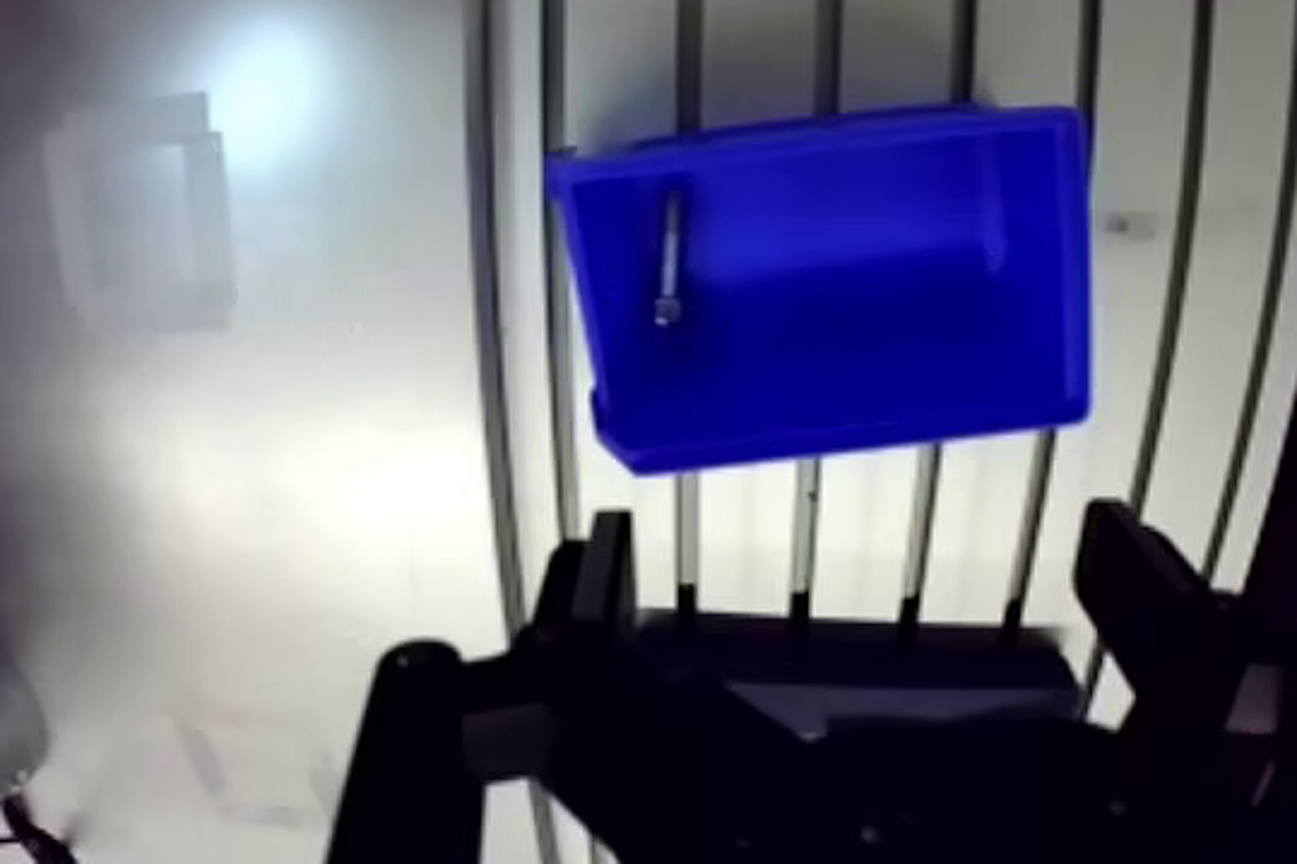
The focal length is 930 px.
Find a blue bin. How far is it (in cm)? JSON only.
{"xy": [886, 417], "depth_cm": 29.7}
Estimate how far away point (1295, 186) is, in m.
0.320
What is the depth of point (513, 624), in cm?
40.5
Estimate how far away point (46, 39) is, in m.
0.299
